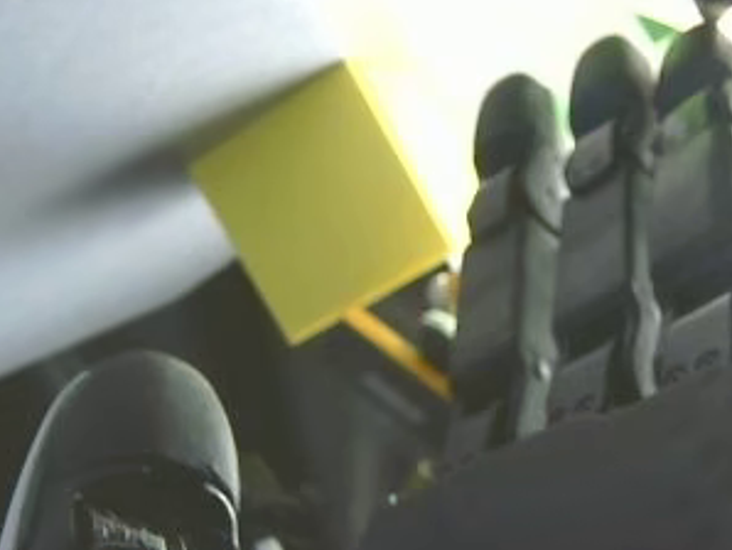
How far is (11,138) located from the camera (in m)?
0.313

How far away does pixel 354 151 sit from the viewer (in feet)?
1.397

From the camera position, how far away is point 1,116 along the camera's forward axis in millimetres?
292

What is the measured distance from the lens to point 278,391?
1052 millimetres

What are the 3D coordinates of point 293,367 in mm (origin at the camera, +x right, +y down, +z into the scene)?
(-86, 115, 1048)

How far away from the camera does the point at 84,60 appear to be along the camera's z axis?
0.277 metres

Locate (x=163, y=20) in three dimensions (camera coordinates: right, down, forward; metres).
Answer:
(-0.061, -0.080, 0.277)

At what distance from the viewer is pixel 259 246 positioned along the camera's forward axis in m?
0.458

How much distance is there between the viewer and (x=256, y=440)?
41.58 inches

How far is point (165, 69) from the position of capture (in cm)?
31.9

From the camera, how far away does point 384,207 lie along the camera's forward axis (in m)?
0.426
